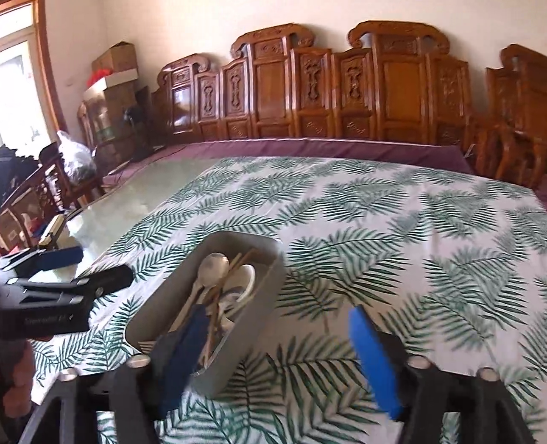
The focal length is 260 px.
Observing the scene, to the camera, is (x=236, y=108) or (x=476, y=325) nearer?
(x=476, y=325)

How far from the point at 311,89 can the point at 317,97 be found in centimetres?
5.7

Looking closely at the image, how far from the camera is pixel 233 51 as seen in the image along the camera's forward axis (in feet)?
4.360

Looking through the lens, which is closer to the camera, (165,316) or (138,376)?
(138,376)

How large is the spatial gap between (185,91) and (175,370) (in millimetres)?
1888

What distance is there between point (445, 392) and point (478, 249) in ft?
1.255

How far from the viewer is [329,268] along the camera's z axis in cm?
35.0

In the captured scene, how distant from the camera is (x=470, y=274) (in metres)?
0.285

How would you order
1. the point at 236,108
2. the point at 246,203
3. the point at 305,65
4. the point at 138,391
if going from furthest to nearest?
the point at 236,108, the point at 305,65, the point at 246,203, the point at 138,391

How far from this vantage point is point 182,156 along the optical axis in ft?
4.636

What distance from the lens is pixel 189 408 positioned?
0.204 metres

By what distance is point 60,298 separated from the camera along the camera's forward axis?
11.2 centimetres

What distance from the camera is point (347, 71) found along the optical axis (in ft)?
3.670

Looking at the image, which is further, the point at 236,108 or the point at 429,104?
the point at 236,108

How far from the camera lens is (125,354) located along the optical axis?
26.6 cm

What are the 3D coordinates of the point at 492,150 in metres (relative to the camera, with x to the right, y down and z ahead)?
(0.720, -0.259, 0.616)

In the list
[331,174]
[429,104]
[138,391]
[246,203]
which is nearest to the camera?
[138,391]

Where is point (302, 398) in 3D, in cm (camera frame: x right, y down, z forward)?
(2.7, 16.5, 20.3)

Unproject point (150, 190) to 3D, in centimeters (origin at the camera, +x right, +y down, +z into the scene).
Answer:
(-37.4, -10.1, 73.2)

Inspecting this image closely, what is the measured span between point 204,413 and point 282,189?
46.7cm

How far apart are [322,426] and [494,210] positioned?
51.2 centimetres

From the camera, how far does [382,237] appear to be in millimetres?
385

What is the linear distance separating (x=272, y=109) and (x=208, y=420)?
4.715 feet
